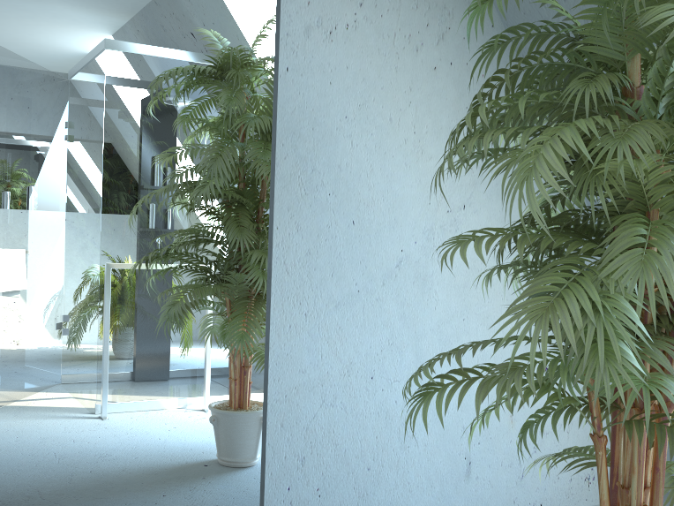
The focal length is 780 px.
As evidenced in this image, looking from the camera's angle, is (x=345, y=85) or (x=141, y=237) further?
(x=345, y=85)

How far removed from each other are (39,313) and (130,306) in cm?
25

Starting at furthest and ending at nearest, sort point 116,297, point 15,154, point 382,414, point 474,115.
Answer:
point 382,414 > point 116,297 > point 15,154 > point 474,115

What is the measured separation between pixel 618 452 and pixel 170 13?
165cm

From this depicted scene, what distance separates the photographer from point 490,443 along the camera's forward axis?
9.43ft

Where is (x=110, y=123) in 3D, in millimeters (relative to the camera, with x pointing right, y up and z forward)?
(-632, 362, 2168)

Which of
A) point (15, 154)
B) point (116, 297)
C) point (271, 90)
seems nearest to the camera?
point (15, 154)

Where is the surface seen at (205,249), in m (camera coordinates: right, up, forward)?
(-0.39, 0.01, 2.32)

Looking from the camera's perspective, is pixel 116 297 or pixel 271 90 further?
pixel 271 90

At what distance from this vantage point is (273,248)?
95.0 inches

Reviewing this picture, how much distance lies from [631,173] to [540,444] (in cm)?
175

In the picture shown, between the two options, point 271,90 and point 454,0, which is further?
point 454,0

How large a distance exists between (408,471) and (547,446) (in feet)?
2.11

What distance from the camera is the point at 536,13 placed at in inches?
107

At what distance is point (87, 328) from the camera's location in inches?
84.6

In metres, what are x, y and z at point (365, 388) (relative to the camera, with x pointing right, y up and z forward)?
(0.09, -0.45, 2.60)

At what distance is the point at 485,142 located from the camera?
1.54 m

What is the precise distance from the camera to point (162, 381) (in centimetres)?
226

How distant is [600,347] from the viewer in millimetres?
1306

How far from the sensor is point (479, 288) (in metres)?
2.83

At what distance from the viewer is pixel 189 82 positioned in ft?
7.48

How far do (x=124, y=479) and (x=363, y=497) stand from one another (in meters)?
0.82

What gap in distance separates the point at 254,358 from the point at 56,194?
0.76m
